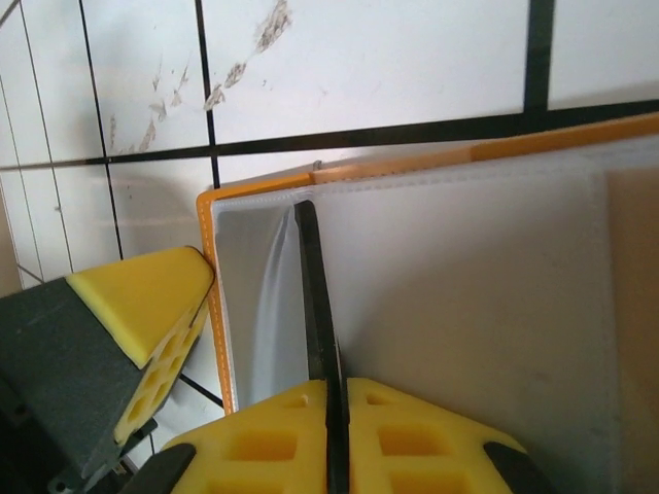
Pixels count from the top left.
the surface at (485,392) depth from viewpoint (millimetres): 69
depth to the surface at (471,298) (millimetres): 68
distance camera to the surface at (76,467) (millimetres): 116
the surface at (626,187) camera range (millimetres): 52
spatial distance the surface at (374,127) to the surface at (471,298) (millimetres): 44
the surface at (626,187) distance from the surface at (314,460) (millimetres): 57
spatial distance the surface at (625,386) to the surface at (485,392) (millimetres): 20
